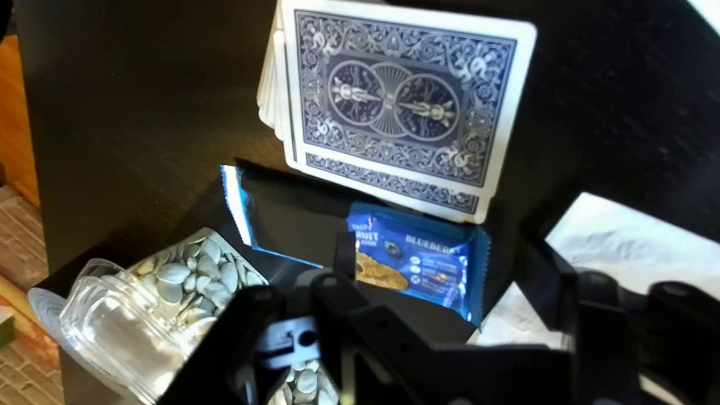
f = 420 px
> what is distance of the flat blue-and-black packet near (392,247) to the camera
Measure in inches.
7.4
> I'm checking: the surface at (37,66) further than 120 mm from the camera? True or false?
True
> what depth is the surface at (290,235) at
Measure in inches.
8.5
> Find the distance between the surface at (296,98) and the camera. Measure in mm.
172
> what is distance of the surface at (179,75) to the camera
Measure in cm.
20.3
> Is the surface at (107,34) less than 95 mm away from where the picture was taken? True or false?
False
